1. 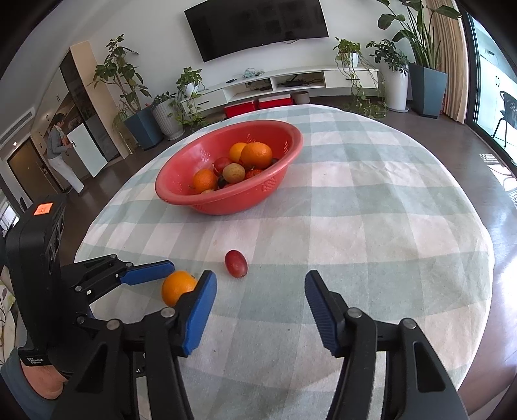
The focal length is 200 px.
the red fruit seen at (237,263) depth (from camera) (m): 0.174
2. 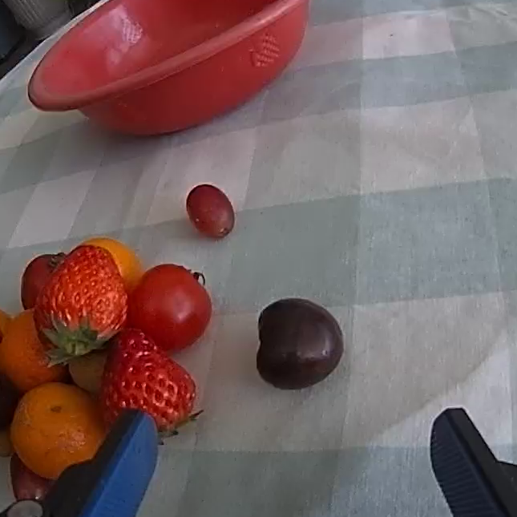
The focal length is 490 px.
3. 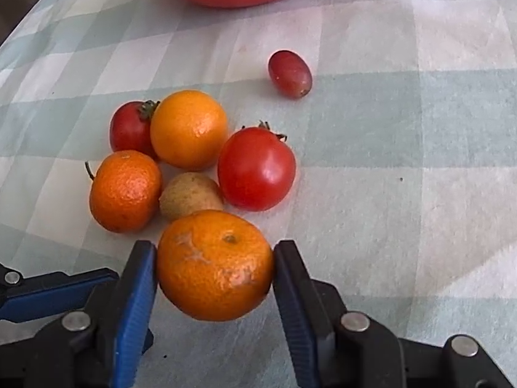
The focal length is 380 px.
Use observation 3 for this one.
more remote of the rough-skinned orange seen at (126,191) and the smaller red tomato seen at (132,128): smaller red tomato
